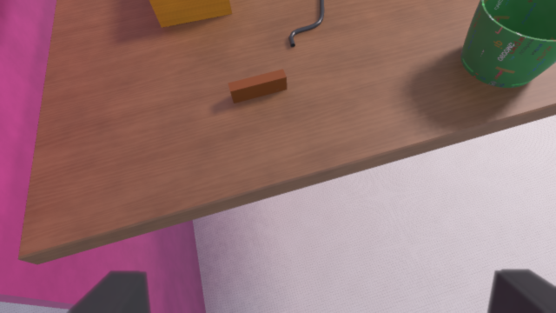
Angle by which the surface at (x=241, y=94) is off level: 90°
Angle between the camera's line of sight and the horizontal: 60°
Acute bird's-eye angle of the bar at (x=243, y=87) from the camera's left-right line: 16°
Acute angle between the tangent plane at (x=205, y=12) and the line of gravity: 0°
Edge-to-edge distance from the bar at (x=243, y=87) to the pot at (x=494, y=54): 22 centimetres
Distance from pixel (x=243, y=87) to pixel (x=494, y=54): 28 centimetres
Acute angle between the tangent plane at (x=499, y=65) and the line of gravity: 9°
